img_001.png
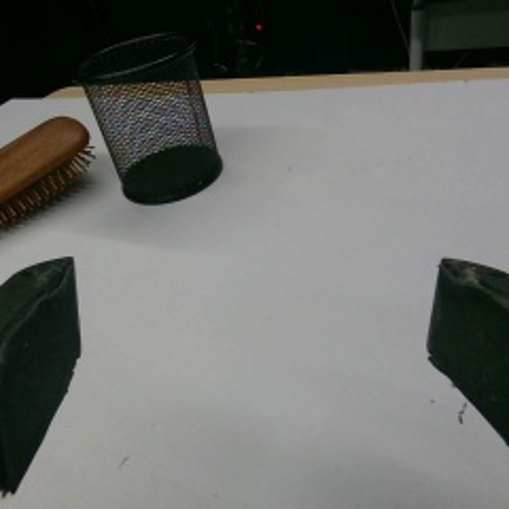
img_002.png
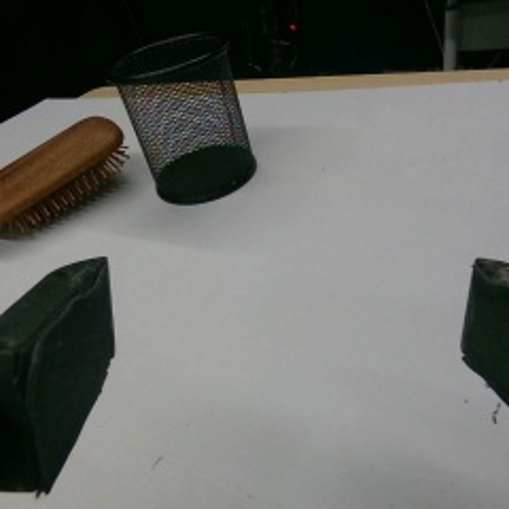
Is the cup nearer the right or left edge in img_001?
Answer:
left
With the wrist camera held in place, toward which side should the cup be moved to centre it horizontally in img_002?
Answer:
right
